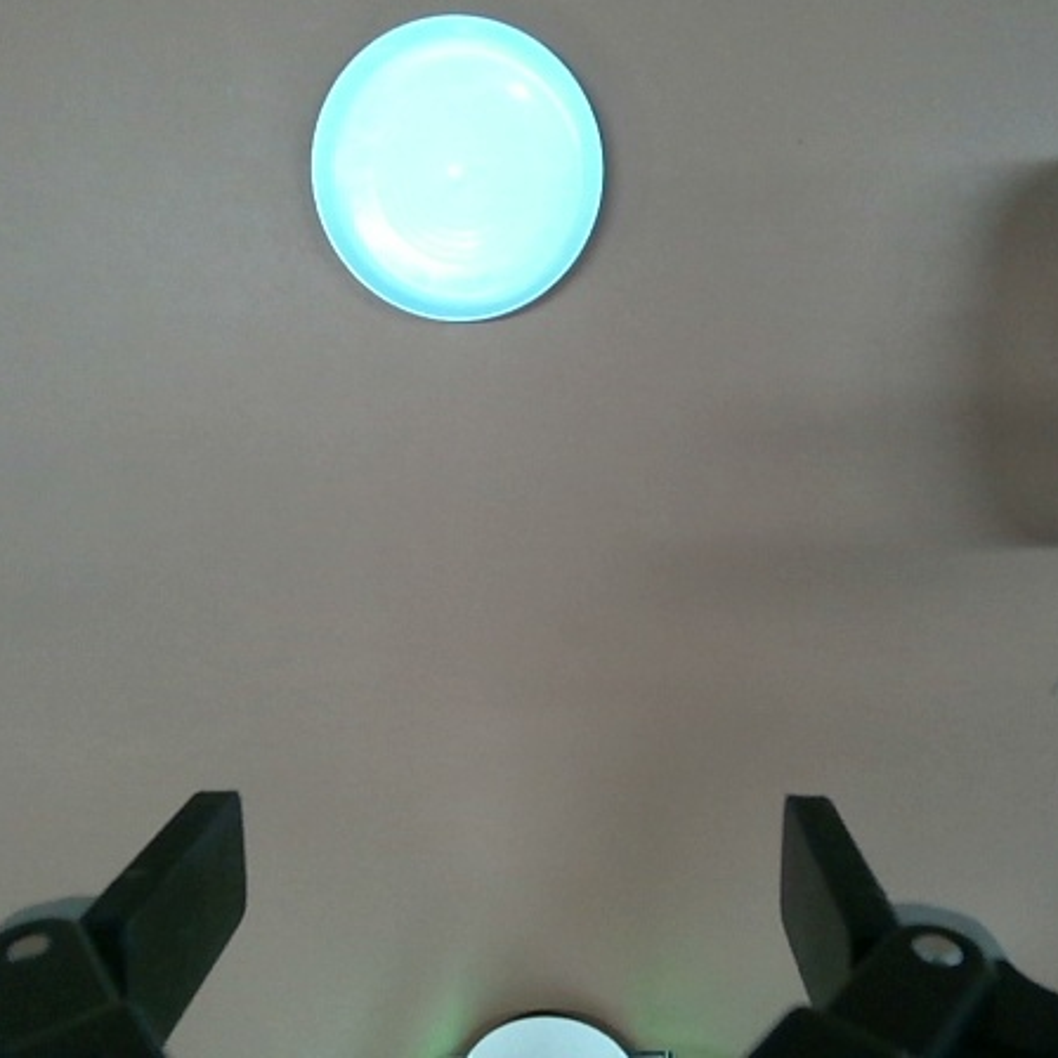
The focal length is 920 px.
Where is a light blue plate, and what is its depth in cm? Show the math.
Position in the image: (454, 149)
Edge pixels: (351, 61), (563, 274)
Size in pixels = √((563 − 351)² + (274 − 61)²) = 301 px
Real size ≈ 18.5 cm
Distance from the camera = focal length × real size / size in pixels = 920 × 18.5 / 301 = 56.5 cm
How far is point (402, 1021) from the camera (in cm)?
72.0
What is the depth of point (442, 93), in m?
0.580
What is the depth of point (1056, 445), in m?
0.621
